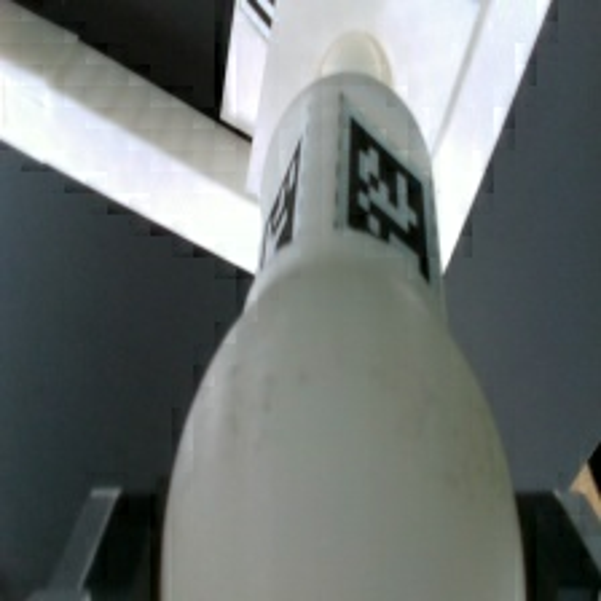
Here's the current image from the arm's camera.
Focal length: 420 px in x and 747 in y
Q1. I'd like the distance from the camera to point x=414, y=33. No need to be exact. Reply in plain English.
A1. Point x=414, y=33 is at a depth of 13 cm.

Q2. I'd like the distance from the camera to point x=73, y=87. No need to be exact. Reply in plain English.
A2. Point x=73, y=87 is at a depth of 17 cm.

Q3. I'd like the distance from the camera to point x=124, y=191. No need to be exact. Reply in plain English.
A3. Point x=124, y=191 is at a depth of 18 cm.

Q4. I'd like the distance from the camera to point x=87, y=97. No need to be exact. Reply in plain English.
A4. Point x=87, y=97 is at a depth of 17 cm.

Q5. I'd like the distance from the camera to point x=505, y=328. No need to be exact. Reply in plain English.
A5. Point x=505, y=328 is at a depth of 24 cm.

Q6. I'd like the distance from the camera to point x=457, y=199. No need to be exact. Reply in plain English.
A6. Point x=457, y=199 is at a depth of 18 cm.

